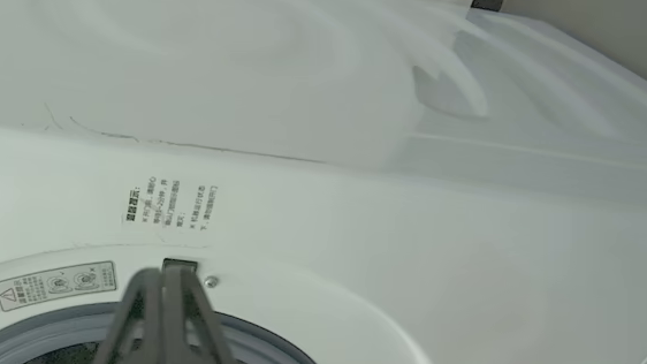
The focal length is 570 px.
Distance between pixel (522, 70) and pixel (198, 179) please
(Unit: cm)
About 41.2 cm.
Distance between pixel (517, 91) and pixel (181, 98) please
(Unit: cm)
About 31.2 cm.
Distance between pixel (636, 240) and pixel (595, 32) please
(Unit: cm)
About 44.6 cm.
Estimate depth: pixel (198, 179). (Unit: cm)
Its depth is about 29.4 cm.
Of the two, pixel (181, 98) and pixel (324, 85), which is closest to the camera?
Looks like pixel (181, 98).
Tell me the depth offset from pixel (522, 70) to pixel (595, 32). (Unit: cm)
The gap is 15.8 cm.
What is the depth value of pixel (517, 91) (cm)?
53.8 cm or so.
